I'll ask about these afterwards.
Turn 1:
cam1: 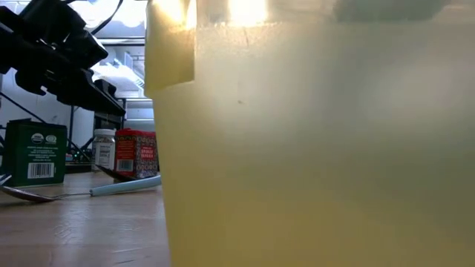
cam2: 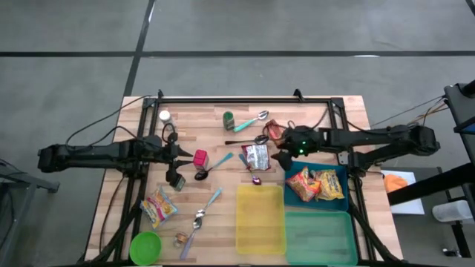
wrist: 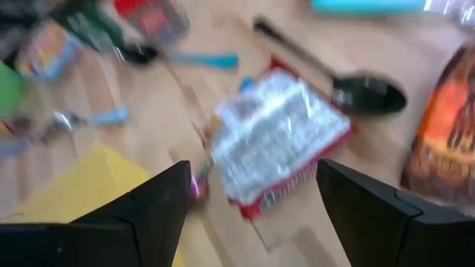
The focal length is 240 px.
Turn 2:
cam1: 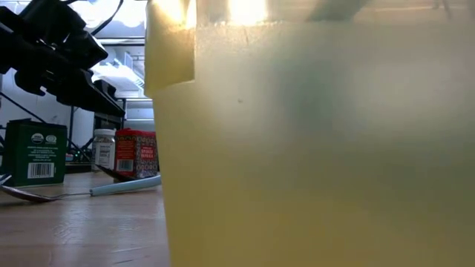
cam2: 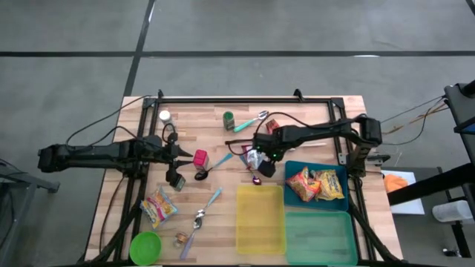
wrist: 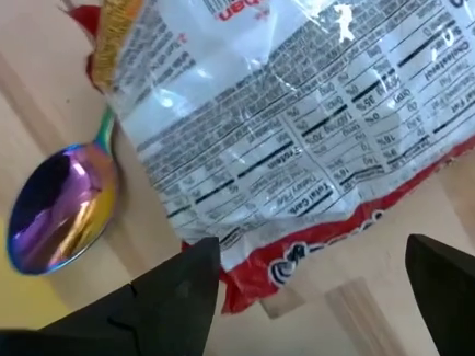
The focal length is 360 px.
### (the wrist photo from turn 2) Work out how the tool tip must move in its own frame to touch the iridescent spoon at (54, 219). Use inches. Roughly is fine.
Left 4 inches, up 0 inches, forward 1 inch

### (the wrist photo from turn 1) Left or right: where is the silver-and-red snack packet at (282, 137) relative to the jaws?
Right

